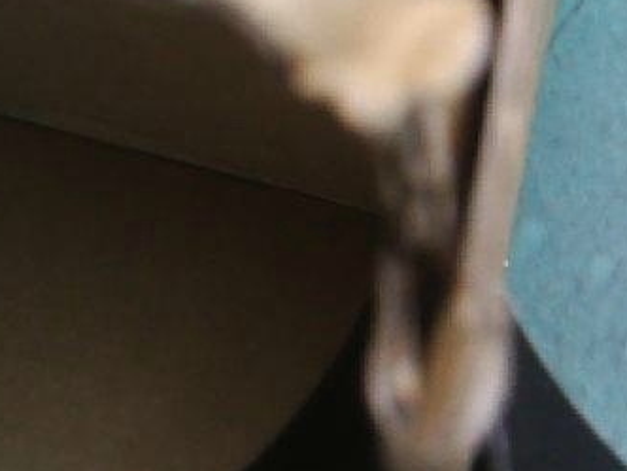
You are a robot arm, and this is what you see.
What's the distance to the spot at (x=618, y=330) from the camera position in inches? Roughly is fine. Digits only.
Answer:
10
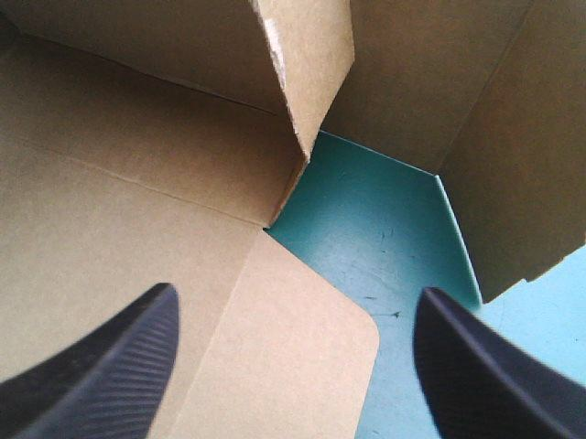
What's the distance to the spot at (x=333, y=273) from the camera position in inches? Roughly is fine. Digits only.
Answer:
12
